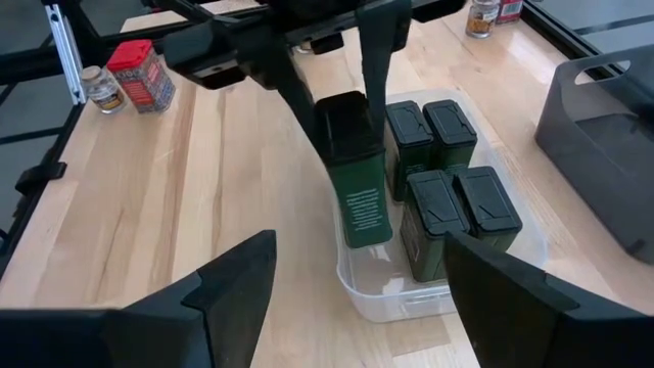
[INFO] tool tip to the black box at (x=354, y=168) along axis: 0.063 meters
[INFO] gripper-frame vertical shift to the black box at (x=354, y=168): Up by 0.005 meters
